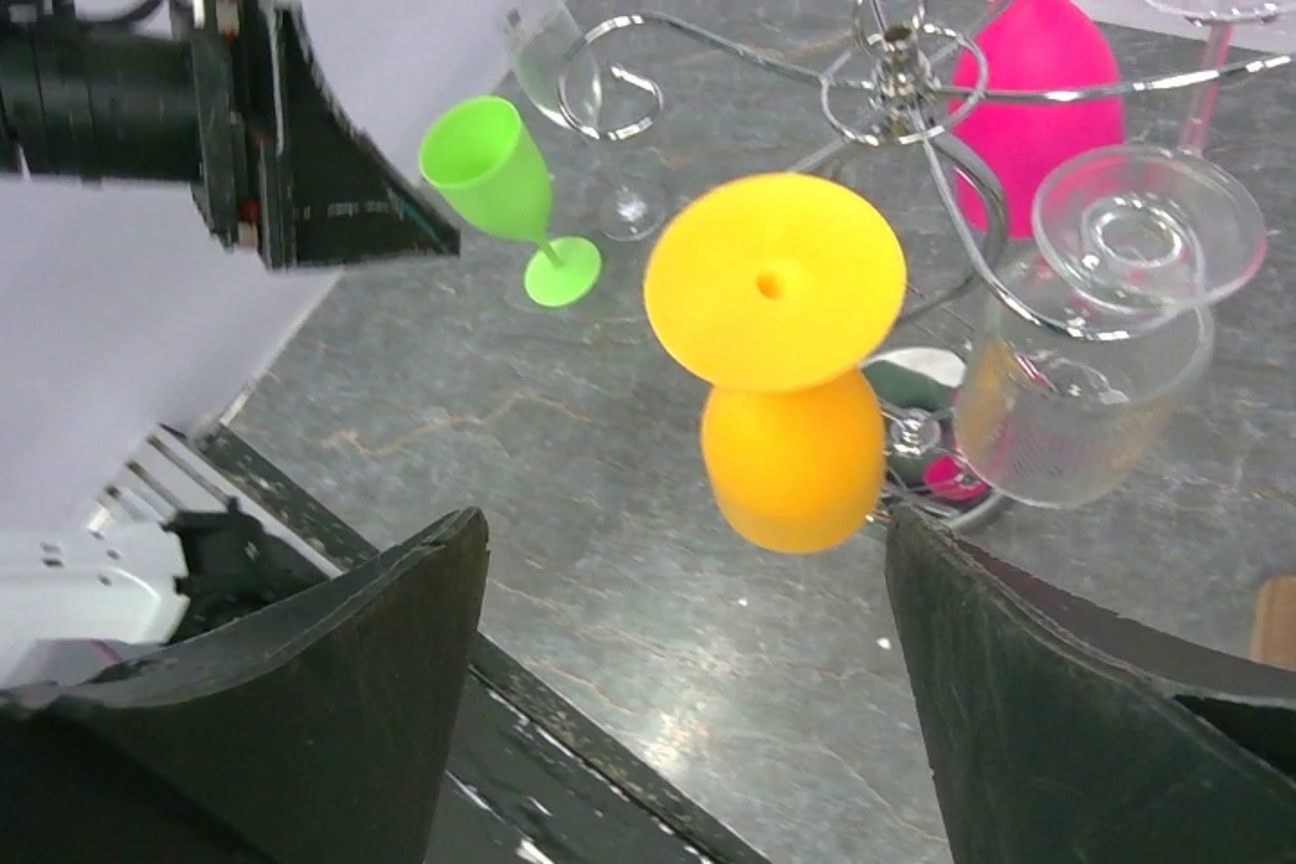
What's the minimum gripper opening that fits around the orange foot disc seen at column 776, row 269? 7.5 cm.
